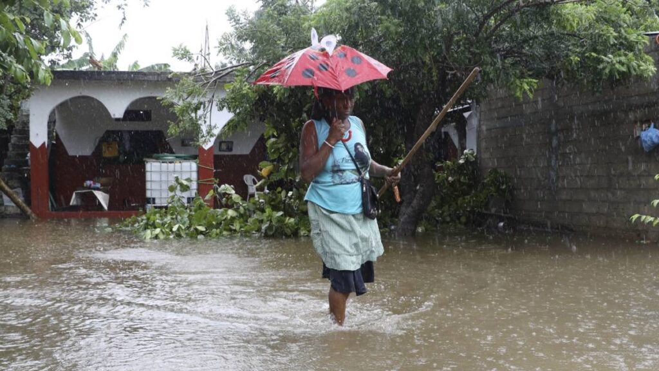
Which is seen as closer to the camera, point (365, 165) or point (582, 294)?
point (365, 165)

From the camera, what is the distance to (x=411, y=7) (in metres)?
7.54

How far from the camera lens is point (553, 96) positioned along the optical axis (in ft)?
35.3

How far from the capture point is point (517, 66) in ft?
28.6

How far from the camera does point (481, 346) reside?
13.0 feet

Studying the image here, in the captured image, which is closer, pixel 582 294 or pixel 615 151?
pixel 582 294

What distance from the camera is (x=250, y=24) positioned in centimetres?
895

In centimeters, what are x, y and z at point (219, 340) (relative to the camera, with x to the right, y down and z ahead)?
(-68, 97, 414)

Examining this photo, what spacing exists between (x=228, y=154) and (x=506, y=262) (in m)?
12.1

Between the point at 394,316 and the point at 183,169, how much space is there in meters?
11.2

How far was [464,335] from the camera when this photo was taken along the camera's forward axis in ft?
13.9

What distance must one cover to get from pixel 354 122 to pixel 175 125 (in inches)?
260

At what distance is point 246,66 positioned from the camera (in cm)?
982

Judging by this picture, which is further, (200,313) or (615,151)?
(615,151)

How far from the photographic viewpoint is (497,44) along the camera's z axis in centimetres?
885

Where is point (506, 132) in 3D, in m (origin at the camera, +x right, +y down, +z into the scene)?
(3.25, -0.97, 12.19)

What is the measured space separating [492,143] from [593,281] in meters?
6.70

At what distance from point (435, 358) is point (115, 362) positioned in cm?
177

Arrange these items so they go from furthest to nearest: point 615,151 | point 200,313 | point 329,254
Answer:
point 615,151 > point 200,313 > point 329,254

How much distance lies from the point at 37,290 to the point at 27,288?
0.13m

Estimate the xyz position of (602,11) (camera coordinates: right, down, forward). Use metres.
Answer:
(3.32, -2.12, 8.09)

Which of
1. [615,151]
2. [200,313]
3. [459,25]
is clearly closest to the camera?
[200,313]

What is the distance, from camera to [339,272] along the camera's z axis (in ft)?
13.6
